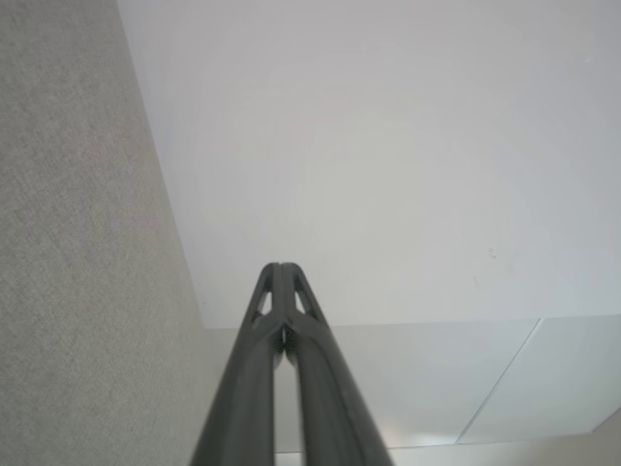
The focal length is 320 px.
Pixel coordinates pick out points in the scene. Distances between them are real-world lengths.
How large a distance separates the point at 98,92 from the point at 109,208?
9.7cm

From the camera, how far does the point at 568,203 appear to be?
24.37 inches

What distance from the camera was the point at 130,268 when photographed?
11.22 inches

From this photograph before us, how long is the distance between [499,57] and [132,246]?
54.8 cm

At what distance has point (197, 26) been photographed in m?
0.45

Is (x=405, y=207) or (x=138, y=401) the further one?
(x=405, y=207)

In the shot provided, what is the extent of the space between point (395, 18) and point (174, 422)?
625 millimetres

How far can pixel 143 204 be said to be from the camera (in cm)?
31.9

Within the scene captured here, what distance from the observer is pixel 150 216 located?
1.099 ft

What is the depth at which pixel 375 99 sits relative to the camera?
52.1 cm

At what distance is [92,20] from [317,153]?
0.39 metres

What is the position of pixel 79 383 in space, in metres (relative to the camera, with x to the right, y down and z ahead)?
(-0.162, 0.106, 0.208)

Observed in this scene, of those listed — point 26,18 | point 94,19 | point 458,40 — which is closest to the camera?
point 26,18

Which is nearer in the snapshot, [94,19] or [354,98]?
[94,19]

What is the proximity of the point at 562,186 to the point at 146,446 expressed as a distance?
74.4 cm

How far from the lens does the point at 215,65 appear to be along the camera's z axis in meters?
0.49

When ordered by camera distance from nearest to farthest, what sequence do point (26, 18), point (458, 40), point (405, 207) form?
point (26, 18)
point (458, 40)
point (405, 207)

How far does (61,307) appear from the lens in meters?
0.19

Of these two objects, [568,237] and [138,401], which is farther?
[568,237]

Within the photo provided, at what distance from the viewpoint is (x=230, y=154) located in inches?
22.76

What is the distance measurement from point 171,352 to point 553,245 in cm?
75.4

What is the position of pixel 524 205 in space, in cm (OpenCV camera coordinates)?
(40.0, -5.2, 62.2)

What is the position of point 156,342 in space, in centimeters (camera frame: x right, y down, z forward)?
(-17.0, 12.0, 33.7)
